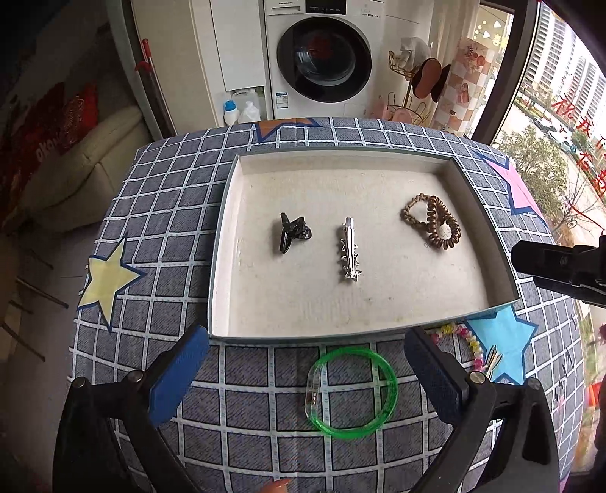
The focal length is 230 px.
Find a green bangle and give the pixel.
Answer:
[350, 393]

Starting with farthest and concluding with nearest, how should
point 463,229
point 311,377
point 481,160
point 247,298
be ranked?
point 481,160, point 463,229, point 247,298, point 311,377

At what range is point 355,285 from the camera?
8.05 inches

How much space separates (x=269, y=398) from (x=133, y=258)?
218 millimetres

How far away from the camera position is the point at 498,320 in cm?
18.4

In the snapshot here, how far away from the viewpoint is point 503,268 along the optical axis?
0.604 ft

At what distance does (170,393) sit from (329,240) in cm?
18.9

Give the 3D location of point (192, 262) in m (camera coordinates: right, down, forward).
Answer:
(-0.116, 0.003, 0.221)

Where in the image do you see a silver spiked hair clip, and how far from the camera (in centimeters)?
(349, 248), 21.2 centimeters

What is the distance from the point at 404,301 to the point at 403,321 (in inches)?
0.74

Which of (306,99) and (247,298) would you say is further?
(306,99)

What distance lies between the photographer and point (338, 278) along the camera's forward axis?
0.208m

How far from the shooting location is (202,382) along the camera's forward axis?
0.545 feet

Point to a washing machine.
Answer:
(322,57)

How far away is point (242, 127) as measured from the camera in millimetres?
336

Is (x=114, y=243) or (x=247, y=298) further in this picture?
(x=114, y=243)

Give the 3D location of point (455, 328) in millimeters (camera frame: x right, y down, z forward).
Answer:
(139, 64, 178)

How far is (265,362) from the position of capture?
17.7cm

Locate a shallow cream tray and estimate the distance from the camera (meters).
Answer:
[379, 322], 0.189 meters

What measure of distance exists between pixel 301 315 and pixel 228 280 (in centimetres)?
7.4

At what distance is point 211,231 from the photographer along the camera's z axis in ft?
0.788
